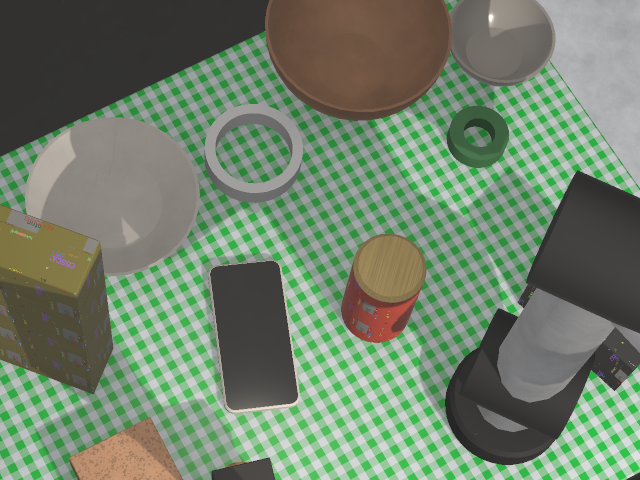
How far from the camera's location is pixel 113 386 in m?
1.467

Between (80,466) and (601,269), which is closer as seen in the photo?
(601,269)

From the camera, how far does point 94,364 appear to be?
4.620ft

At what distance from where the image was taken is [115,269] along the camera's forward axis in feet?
4.883

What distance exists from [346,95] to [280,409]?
33.6cm

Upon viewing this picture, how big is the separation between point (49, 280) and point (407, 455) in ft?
1.375

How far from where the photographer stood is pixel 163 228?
152.2cm

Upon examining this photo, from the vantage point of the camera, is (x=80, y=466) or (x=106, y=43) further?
(x=106, y=43)

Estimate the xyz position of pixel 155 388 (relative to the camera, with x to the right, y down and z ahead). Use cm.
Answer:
(-15.3, 13.9, 147.0)

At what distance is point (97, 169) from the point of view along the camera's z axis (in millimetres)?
1544

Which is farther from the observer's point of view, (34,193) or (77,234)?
(34,193)

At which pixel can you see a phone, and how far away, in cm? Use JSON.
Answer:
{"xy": [253, 337], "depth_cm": 148.8}

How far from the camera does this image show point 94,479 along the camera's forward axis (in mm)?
1403

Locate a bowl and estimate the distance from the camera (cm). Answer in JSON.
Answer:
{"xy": [501, 40], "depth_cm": 163.7}

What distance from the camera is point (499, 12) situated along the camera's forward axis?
163.6 centimetres

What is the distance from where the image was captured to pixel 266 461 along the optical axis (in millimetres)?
1390

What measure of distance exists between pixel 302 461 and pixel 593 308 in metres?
0.456

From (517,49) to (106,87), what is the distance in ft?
2.591

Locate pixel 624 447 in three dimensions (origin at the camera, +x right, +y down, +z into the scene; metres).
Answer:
(0.287, 0.196, 1.486)
